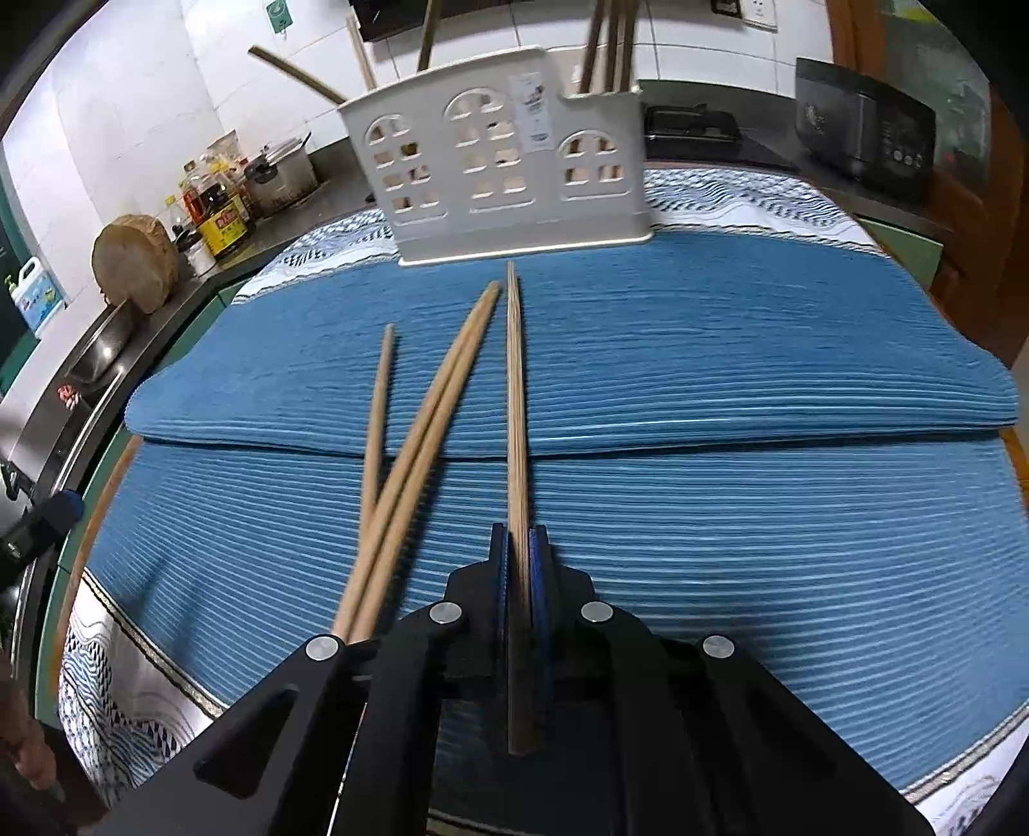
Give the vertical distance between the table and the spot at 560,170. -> It's 0.056 metres up.
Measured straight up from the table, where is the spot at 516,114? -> Its height is 0.099 metres.
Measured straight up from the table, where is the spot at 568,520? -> It's 0.000 metres up.
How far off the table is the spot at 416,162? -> Its height is 0.080 metres.
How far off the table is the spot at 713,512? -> Its height is 0.000 metres.
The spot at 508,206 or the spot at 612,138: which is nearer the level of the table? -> It's the spot at 508,206.
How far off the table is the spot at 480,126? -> It's 0.095 metres up.
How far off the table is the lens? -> It's 0.131 metres up.
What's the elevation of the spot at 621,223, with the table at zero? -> Its height is 0.015 metres.
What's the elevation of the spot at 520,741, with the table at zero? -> It's 0.017 metres up.
